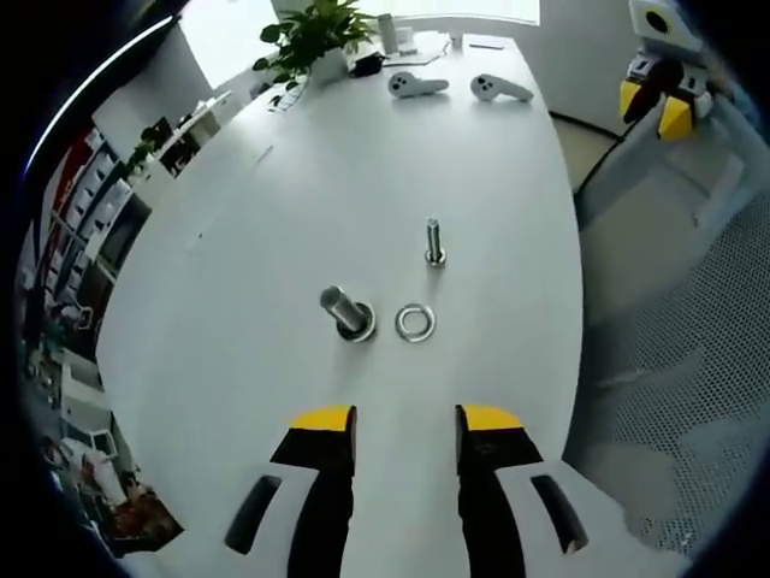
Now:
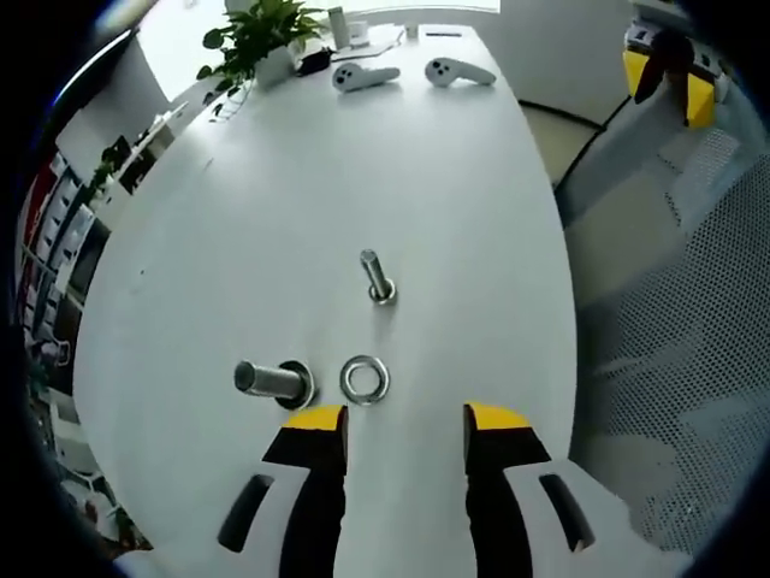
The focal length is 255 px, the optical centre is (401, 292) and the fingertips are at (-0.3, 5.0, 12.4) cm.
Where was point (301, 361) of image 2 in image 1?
[365, 303]
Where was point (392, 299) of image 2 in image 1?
[441, 264]
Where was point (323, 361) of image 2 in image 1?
[382, 306]
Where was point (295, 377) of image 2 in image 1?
[361, 313]
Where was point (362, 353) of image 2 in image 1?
[415, 302]
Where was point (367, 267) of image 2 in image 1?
[430, 231]
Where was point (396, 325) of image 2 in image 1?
[443, 286]
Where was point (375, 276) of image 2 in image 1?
[434, 240]
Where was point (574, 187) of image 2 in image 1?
[590, 194]
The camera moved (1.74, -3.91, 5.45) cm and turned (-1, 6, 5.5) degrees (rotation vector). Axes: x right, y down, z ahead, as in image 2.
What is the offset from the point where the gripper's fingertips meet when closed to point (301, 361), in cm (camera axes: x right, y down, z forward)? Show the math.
In image 1: (365, 303)
Lens distortion: too large to triangulate
Depth by eye ~ 17.0 cm
Right of the camera ~ -7.3 cm
Down from the camera ~ 5.0 cm
Offset = (right, down, depth) - fingertips = (-7.3, 5.0, 17.0) - (-0.3, 5.0, 12.4) = (-7.0, 0.0, 4.6) cm
Would the fingertips close on that exact spot? no
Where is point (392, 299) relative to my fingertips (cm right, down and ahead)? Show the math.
In image 1: (441, 264)
Lens distortion: small
Without the rotation = (441, 264) rotated by (1, -6, -5.5) degrees = (411, 257)
Disparity in y = 257 - 299 = -42 px
Pixels from centre = 257 - 292 = -35 px
Depth = (focal length * move down - pixels from centre * move ahead) / disparity = (255 * (-3.91) - (-35) * 5.45) / (-42) = (-997.05 - (-190.75)) / (-42) = -806.3 / (-42) = 19.2 cm
Right of the camera = (x - centre x) * depth / focal length = (392 - 401) * 19.2 / 255 = -0.7 cm
Down from the camera = (y - centre y) * depth / focal length = (299 - 292) * 19.2 / 255 = 0.5 cm
Offset = (right, down, depth) - fingertips = (-0.7, 0.5, 19.2) - (-0.3, 5.0, 12.4) = (-0.4, -4.5, 6.8) cm
Would the fingertips close on that exact spot? no
